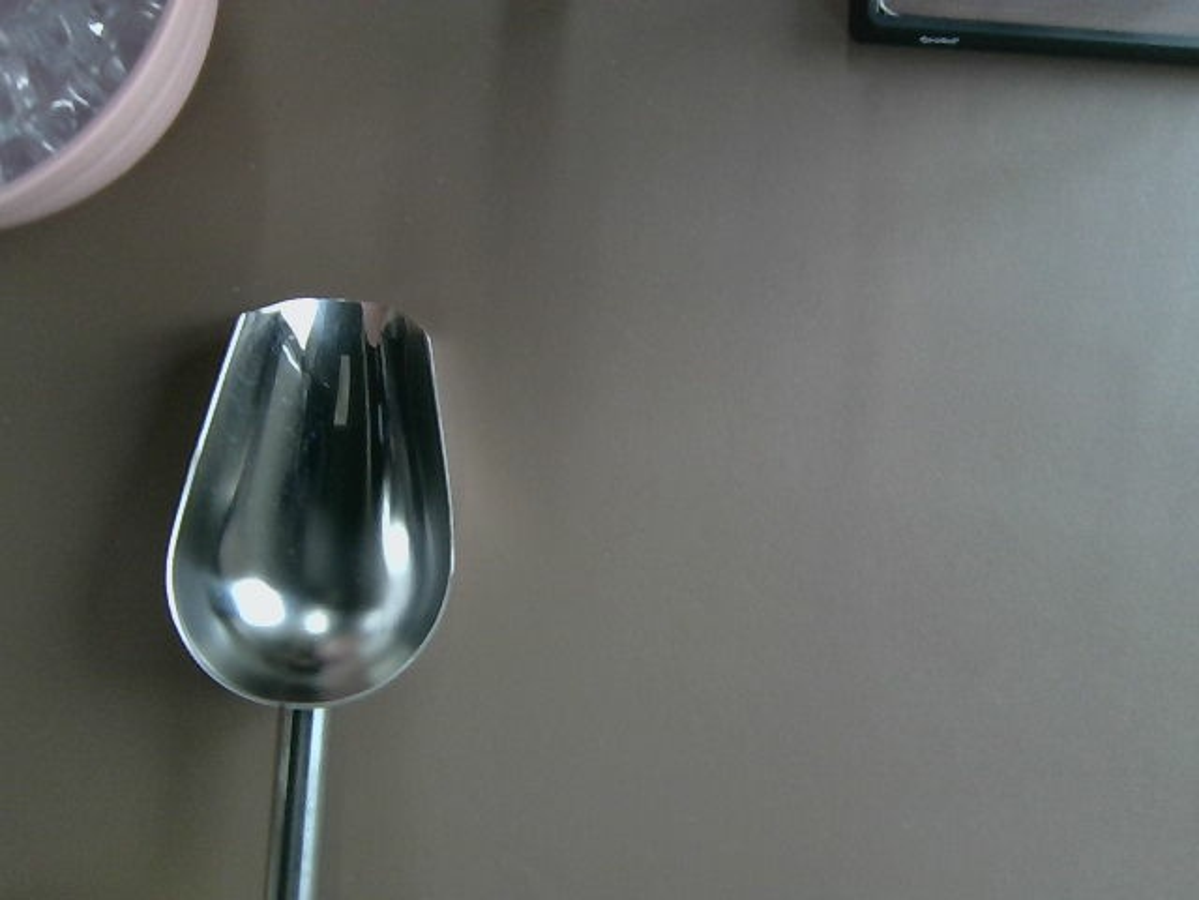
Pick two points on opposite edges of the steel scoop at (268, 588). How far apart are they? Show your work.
Physical size ≈ 9.3 cm
Opposite edges: (167, 563), (431, 629)
Size in the image = √((431 − 167)² + (629 − 563)²) = 272 px
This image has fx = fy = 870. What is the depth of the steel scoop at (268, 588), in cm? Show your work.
Distance from the camera = focal length × physical size ÷ size in the image = 870 × 9.3 ÷ 272 = 29.7 cm
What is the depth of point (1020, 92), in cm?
36.1
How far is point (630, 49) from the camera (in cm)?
34.4
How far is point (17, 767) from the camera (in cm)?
33.3
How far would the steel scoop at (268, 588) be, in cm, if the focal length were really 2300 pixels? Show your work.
Distance from the camera = focal length × physical size ÷ size in the image = 2300 × 9.3 ÷ 272 = 78.6 cm
